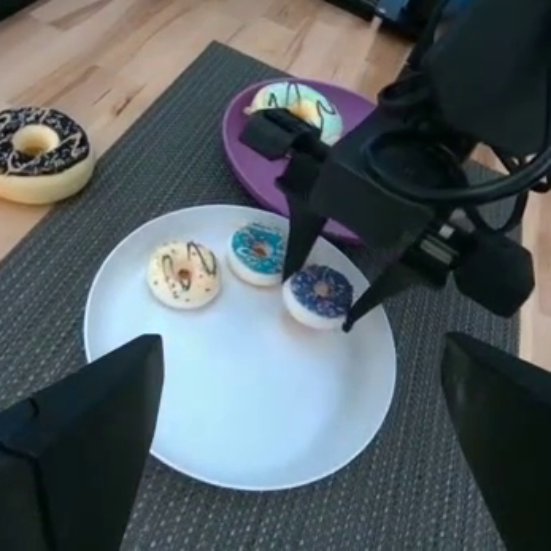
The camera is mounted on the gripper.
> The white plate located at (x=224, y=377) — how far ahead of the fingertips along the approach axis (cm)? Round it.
18 centimetres forward.
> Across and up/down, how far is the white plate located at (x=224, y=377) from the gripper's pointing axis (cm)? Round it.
Move 3 centimetres left and 11 centimetres down.
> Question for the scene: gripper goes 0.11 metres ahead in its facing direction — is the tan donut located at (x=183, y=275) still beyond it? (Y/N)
Y.
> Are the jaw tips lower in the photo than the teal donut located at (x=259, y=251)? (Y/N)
Y.
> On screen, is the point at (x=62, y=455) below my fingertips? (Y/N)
Y.
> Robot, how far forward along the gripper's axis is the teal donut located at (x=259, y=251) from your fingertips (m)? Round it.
That'd be 0.25 metres.
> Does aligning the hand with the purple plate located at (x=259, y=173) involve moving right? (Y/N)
N.
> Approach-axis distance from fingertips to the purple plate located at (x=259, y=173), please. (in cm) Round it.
Still 33 centimetres.
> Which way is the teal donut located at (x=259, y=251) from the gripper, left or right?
Left, judging by the image.
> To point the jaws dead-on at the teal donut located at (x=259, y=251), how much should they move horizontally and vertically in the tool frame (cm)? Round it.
Move 1 centimetre left and 6 centimetres down.
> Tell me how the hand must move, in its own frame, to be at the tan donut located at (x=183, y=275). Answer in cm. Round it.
Move the gripper 6 centimetres left, 6 centimetres down and 22 centimetres forward.
